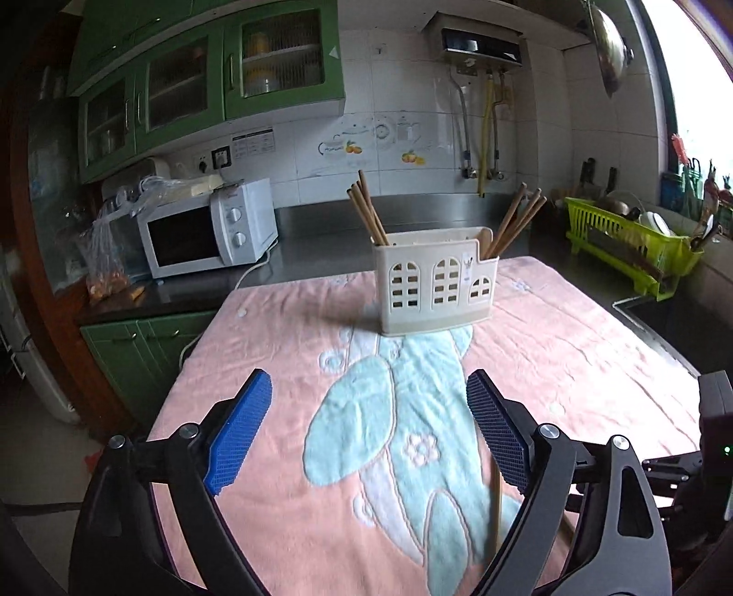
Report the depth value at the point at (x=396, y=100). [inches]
37.0

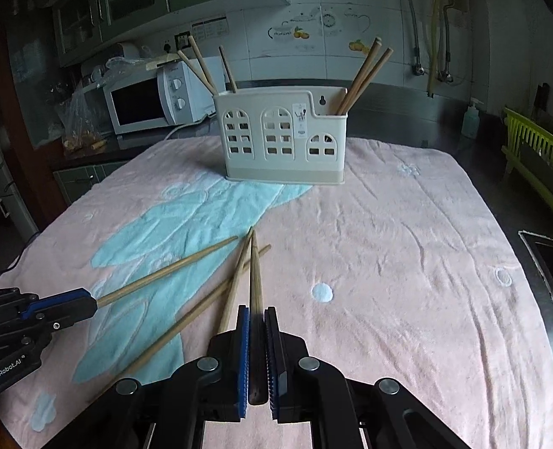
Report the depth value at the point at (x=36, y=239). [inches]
13.3

